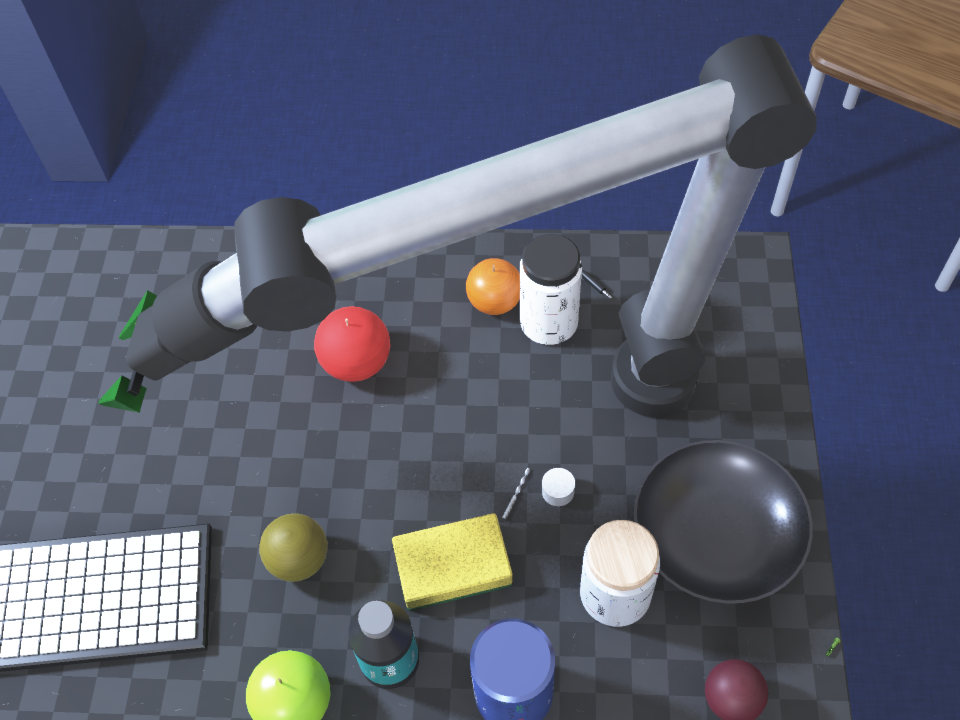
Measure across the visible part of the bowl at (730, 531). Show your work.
Physical size ≈ 17.2 cm
Edge pixels: (687, 444), (763, 597)
Apparent size = √((763 - 687)² + (597 - 444)²) = 171 px
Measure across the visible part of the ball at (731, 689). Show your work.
Physical size ≈ 5.5 cm
Edge pixels: (705, 689), (767, 689)
Apparent size = 767 - 705 = 62 px
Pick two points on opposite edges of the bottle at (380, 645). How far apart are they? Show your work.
Physical size ≈ 5.5 cm
Edge pixels: (356, 655), (413, 632)
Apparent size = √((413 - 356)² + (655 - 632)²) = 61 px
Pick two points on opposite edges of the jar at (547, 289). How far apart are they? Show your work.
Physical size ≈ 6.2 cm
Edge pixels: (520, 289), (579, 289)
Apparent size = 579 - 520 = 59 px
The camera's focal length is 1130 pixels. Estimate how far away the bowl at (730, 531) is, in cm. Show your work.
Depth = focal length × physical size / apparent size = 1130 × 17.2 / 171 = 113.7 cm
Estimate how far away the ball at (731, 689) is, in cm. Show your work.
Depth = focal length × physical size / apparent size = 1130 × 5.5 / 62 = 100.2 cm
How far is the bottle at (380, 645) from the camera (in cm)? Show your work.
Depth = focal length × physical size / apparent size = 1130 × 5.5 / 61 = 101.9 cm
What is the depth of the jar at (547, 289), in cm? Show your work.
Depth = focal length × physical size / apparent size = 1130 × 6.2 / 59 = 118.7 cm
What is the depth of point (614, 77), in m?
2.728
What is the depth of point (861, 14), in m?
2.155
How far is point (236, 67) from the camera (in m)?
2.791
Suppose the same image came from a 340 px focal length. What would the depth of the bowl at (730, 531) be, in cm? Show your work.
Depth = focal length × physical size / apparent size = 340 × 17.2 / 171 = 34.2 cm
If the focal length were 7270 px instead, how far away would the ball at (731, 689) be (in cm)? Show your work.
Depth = focal length × physical size / apparent size = 7270 × 5.5 / 62 = 644.9 cm
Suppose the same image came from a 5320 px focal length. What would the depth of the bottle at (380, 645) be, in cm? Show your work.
Depth = focal length × physical size / apparent size = 5320 × 5.5 / 61 = 479.7 cm
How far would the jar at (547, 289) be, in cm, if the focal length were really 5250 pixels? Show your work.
Depth = focal length × physical size / apparent size = 5250 × 6.2 / 59 = 551.7 cm
